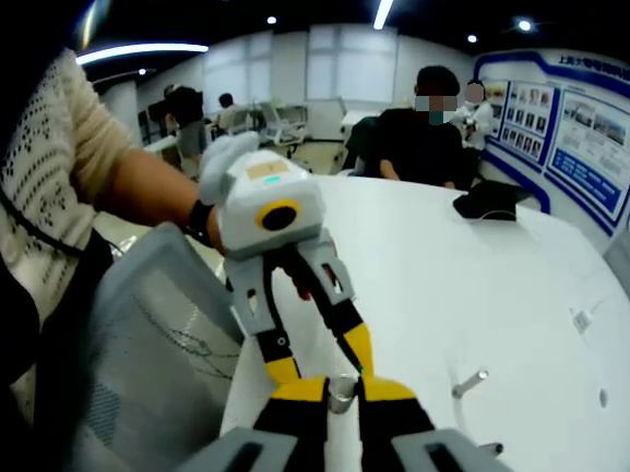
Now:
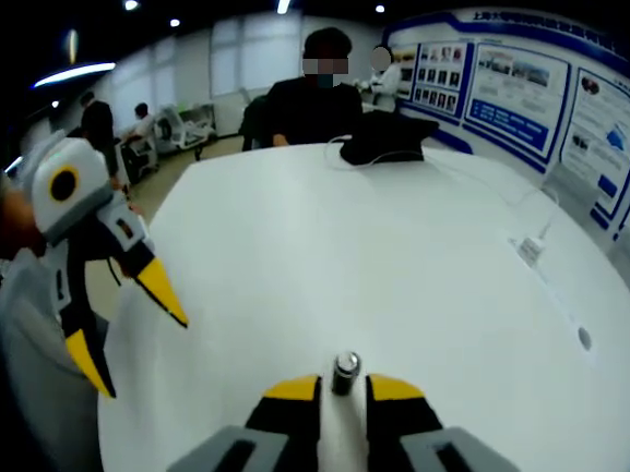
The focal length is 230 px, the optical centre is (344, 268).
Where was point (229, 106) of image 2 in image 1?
[324, 111]
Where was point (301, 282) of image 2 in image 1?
[436, 318]
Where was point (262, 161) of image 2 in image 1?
[387, 194]
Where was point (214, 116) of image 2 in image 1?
[307, 118]
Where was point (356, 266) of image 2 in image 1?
[471, 313]
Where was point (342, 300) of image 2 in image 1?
[462, 336]
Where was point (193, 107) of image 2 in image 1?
[286, 105]
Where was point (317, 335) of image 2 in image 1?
[446, 357]
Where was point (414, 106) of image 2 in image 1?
[501, 145]
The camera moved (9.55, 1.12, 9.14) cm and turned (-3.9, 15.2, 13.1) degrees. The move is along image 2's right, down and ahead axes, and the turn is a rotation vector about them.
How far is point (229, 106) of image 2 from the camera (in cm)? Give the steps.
Match in image 1: (324, 111)
Lens distortion: too large to triangulate
Depth by eye: about 300.2 cm
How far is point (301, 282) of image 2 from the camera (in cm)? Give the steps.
Match in image 1: (436, 318)
Lens distortion: too large to triangulate
Depth by eye: about 22.3 cm
